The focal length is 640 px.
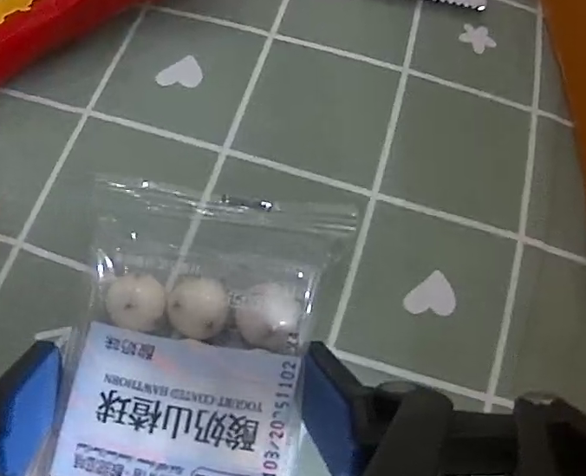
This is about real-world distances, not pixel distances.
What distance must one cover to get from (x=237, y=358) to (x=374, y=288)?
54 millimetres

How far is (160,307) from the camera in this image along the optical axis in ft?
0.48

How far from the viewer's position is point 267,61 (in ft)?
0.69

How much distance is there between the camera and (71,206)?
0.18 meters

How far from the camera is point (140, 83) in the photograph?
20.4 centimetres

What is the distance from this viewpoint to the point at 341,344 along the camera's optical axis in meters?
0.17

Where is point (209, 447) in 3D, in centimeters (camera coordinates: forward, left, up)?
(13.3, 1.7, -4.5)

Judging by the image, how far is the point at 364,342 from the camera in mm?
174

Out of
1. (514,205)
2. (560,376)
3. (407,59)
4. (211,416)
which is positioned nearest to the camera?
(211,416)

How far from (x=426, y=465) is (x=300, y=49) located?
0.17 metres

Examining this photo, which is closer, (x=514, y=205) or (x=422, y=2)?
(x=514, y=205)

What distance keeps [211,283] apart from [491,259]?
8.6 centimetres

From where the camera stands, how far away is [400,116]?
0.668 ft

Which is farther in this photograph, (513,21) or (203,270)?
(513,21)

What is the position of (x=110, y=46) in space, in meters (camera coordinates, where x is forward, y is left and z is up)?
(0.210, 0.061, 0.066)

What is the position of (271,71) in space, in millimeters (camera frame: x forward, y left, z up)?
(208, 6, 54)

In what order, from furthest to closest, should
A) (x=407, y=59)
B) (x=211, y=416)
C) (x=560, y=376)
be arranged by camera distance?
(x=407, y=59) → (x=560, y=376) → (x=211, y=416)

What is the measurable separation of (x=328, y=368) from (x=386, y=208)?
80 millimetres

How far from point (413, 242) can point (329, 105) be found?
5.2 cm

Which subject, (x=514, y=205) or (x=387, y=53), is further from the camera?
(x=387, y=53)

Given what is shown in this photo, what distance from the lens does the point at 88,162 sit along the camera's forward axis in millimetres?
191

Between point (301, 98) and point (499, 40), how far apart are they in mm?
79

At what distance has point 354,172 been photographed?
0.20 m
